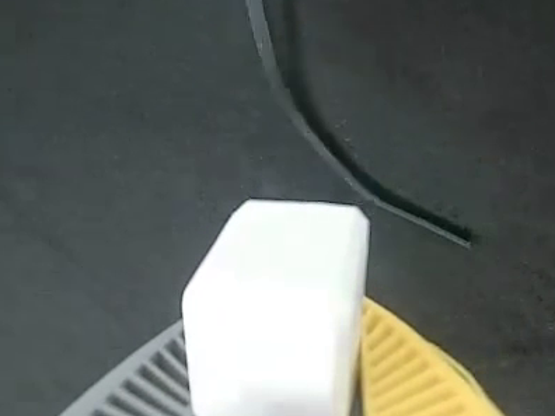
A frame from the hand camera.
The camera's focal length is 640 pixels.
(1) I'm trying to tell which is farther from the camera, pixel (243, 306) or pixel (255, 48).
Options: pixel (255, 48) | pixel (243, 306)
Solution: pixel (255, 48)
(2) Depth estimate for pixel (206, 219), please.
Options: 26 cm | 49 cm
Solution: 26 cm
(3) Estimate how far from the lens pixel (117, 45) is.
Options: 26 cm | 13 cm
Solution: 26 cm
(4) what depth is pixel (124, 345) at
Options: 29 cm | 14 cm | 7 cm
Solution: 29 cm
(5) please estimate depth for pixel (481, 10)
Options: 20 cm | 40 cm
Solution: 20 cm
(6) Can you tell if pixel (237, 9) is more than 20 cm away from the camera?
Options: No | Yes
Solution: Yes
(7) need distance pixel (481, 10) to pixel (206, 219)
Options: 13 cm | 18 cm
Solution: 13 cm
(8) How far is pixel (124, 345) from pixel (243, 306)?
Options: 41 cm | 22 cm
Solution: 22 cm
